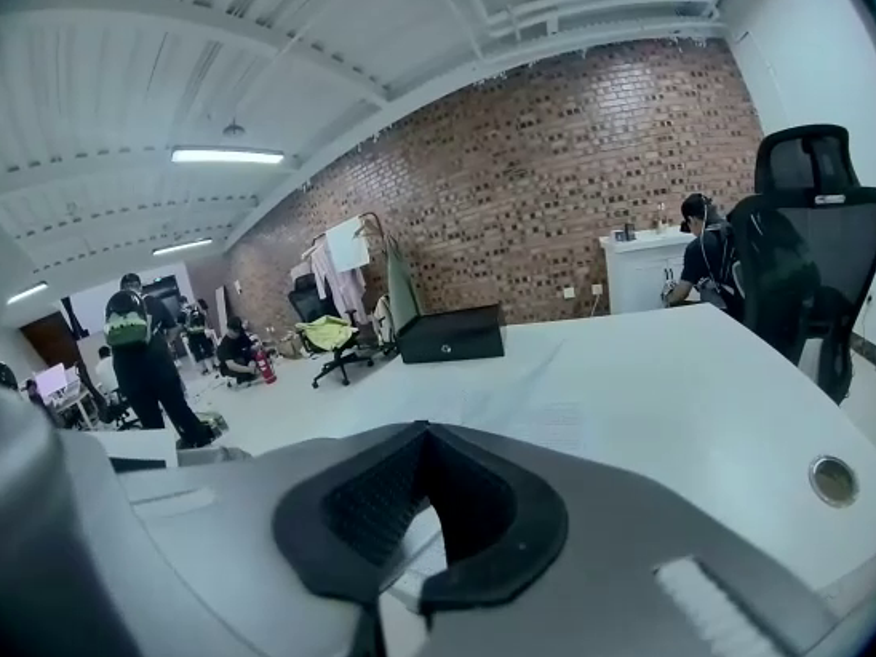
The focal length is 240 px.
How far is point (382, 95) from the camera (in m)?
2.038
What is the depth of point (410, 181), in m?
2.299
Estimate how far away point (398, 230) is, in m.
2.535
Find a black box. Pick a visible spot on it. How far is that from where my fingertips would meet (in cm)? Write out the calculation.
Where the fingertips would meet: pixel (415, 415), depth ≈ 10.7 cm
Black box: pixel (456, 334), depth ≈ 50.3 cm
Ahead = object depth - fingertip depth = 50.3 - 10.7 = 39.6 cm
Right of the fingertips ≈ 6.3 cm
Down from the fingertips ≈ 1.6 cm
Total distance = √(ahead² + right² + down²) = √(39.6² + 6.3² + 1.6²) = 40.1 cm
